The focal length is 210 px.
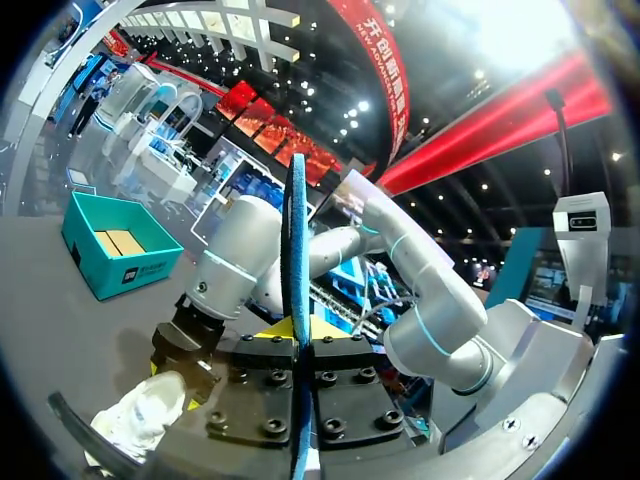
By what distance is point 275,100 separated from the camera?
5.735m

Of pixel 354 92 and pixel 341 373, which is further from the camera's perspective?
pixel 354 92

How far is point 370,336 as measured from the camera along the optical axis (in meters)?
2.361

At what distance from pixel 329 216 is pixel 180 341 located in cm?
233.1

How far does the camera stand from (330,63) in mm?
3652

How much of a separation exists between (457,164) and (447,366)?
4.217 metres

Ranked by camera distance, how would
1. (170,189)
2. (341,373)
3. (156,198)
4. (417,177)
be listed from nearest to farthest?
(341,373)
(156,198)
(170,189)
(417,177)

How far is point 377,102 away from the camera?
395.5 cm

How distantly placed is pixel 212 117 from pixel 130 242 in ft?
21.454

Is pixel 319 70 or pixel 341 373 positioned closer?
pixel 341 373

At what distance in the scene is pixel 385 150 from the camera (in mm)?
5158

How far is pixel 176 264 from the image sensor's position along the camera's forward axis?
79.5cm

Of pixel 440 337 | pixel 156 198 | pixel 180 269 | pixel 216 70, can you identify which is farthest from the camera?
pixel 216 70

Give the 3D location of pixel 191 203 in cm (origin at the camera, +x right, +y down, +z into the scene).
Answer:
(-286.8, -84.6, 437.5)

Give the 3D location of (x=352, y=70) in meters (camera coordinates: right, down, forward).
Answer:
(0.874, -3.732, 3.526)

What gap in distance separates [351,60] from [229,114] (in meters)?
4.101

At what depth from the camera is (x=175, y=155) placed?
14.062 feet

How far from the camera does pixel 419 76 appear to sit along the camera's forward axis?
2.797 metres

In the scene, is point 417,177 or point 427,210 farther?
point 427,210

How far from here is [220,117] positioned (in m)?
5.404

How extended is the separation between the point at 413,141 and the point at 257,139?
175.26 inches

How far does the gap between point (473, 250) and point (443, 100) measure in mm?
4792

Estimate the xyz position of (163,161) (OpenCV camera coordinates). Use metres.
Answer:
(-3.523, -1.835, 3.837)
